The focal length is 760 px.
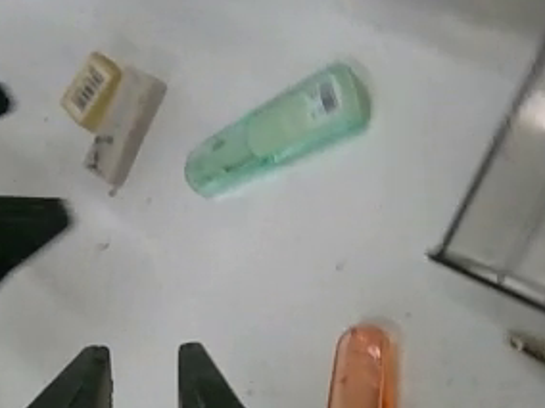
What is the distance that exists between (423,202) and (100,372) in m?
0.184

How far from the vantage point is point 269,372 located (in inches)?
12.03

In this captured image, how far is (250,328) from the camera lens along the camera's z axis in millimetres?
315

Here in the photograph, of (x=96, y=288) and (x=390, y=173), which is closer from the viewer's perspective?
(x=390, y=173)

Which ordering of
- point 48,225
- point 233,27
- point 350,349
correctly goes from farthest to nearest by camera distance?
point 233,27, point 350,349, point 48,225

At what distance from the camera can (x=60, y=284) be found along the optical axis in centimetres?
37.8

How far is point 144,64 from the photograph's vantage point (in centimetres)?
37.3

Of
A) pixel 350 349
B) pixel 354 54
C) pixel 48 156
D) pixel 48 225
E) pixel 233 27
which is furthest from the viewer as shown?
pixel 48 156

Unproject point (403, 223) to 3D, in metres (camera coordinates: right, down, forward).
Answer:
(0.048, 0.008, 0.289)

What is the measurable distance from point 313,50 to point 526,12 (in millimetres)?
83

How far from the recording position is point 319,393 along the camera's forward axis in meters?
0.293

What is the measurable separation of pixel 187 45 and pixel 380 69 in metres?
0.101

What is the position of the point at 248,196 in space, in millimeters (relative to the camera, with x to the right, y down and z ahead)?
(-11, -3, 327)

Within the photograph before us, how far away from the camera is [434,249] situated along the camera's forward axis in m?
0.281

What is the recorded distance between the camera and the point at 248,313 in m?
0.316

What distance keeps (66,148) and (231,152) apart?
4.54 inches

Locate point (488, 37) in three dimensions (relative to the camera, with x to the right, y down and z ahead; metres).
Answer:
(0.075, -0.059, 0.286)

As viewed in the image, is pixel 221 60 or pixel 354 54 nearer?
pixel 354 54

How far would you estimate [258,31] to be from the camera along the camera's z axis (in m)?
0.340

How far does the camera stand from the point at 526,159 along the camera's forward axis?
27.1 cm

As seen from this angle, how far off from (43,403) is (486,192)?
20.3 centimetres

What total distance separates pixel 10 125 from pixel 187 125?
0.129m

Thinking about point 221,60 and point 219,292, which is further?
point 221,60
